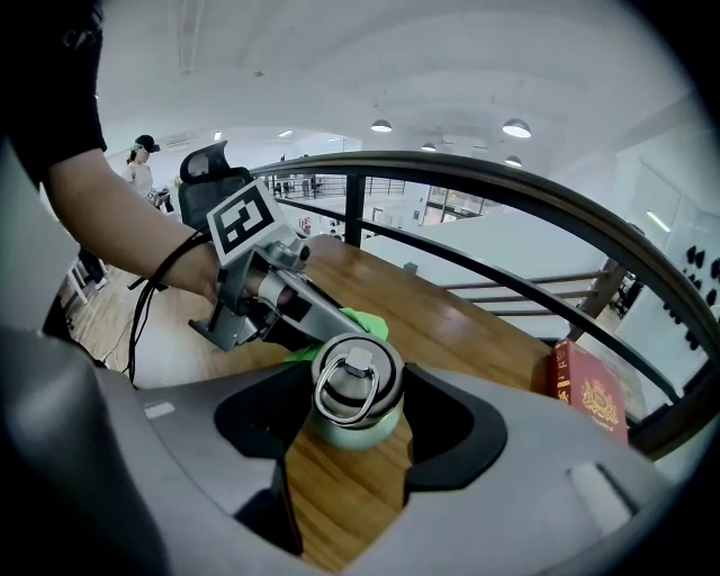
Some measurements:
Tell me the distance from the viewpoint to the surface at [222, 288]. 4.6 inches
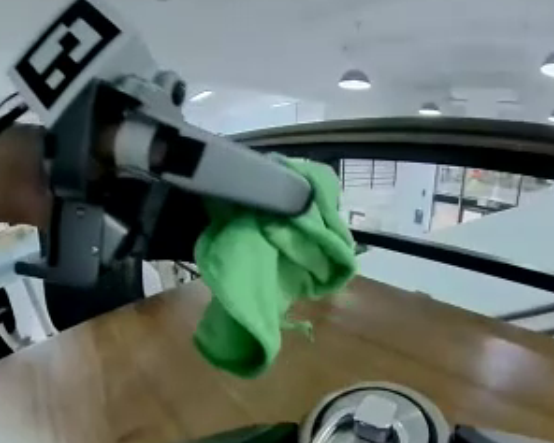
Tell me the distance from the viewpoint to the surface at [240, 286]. 5.9 inches
